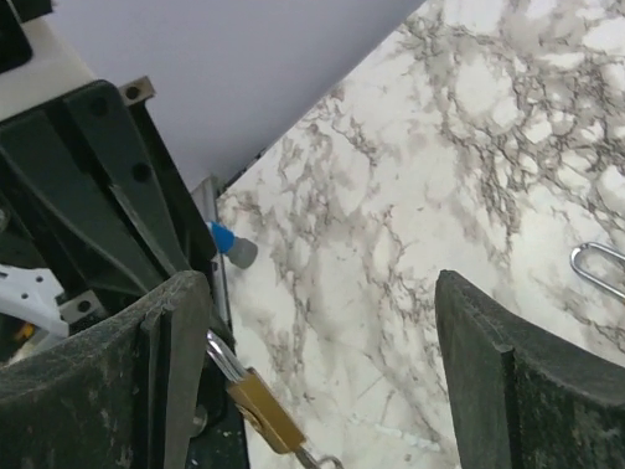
distance camera to pixel (x=607, y=68): 0.401m
distance camera to pixel (x=430, y=293): 0.421m
pixel (x=55, y=310) range from camera: 0.485m
estimated depth of pixel (x=602, y=252): 0.339m
estimated depth of pixel (x=11, y=9): 0.205m
pixel (x=551, y=139) distance from viewpoint: 0.408m
distance between pixel (x=607, y=68) and pixel (x=344, y=418): 0.341m
pixel (x=344, y=418) depth estimate: 0.423m
